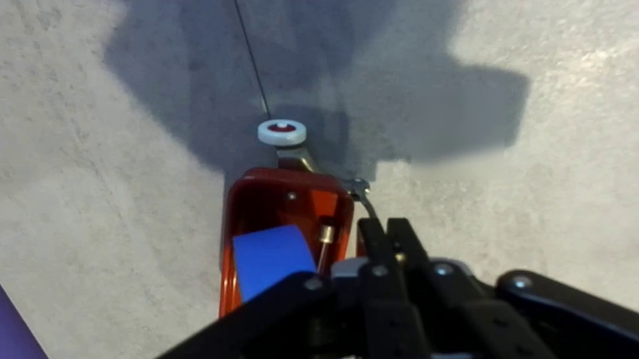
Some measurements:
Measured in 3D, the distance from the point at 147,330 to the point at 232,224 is 0.16m.
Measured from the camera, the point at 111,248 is 0.28m away.
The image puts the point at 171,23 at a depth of 0.21m.
